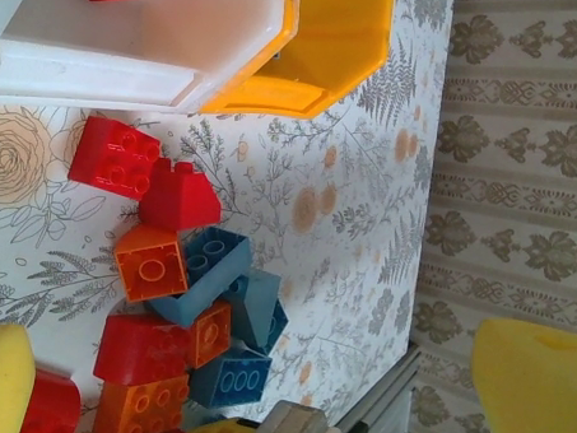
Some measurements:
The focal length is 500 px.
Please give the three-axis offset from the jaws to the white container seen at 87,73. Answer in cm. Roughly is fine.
Should be 6cm to the left, 2cm up and 11cm forward.

